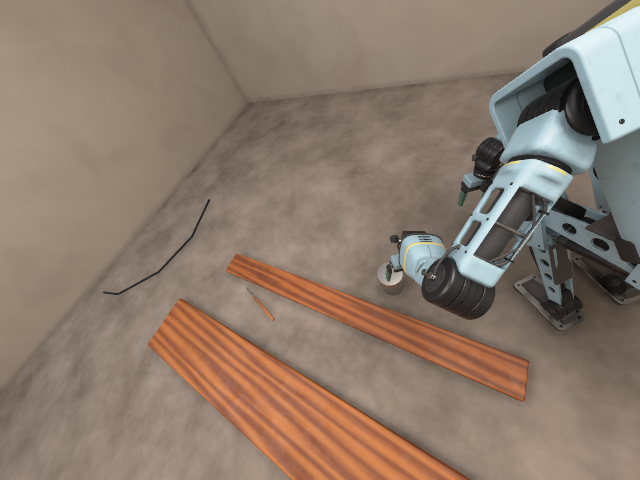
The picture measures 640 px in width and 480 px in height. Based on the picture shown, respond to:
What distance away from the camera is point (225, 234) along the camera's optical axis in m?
1.698

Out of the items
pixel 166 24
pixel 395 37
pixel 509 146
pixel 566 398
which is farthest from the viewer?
pixel 166 24

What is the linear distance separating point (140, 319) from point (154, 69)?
2013 millimetres

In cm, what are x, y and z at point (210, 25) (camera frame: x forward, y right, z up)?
(217.2, -101.3, 198.5)

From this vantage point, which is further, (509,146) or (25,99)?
(25,99)

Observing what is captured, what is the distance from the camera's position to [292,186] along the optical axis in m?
1.716

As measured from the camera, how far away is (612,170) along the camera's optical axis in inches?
16.97

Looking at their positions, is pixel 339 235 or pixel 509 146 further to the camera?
pixel 339 235

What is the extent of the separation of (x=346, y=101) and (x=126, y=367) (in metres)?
2.495

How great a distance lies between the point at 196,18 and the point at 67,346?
2901mm

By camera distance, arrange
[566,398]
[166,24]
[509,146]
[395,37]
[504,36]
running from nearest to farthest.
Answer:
1. [509,146]
2. [566,398]
3. [504,36]
4. [395,37]
5. [166,24]

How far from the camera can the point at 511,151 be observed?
40.3cm

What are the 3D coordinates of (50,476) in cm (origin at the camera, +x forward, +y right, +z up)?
(119.2, -136.9, -120.1)

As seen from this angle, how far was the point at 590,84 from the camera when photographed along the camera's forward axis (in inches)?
11.80

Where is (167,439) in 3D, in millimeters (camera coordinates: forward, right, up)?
(1086, -705, -923)

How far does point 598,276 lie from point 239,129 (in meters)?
2.823

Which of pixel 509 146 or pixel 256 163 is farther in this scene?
pixel 256 163

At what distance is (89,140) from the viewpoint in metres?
1.738

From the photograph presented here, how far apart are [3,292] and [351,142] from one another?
101.19 inches

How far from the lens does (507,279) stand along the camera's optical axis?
0.947 metres

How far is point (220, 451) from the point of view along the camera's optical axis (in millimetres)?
984

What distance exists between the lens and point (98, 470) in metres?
1.123

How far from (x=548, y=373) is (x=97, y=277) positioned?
112.46 inches
